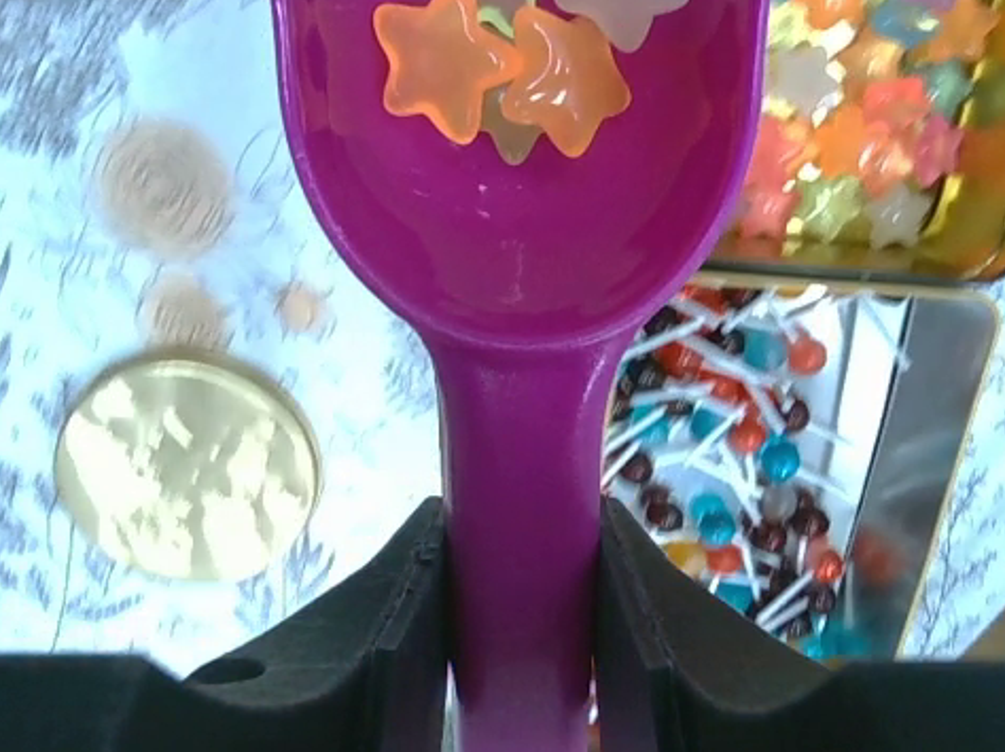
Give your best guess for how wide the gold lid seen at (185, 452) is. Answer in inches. Just about 3.3 inches.
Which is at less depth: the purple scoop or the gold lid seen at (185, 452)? The purple scoop is nearer the lens.
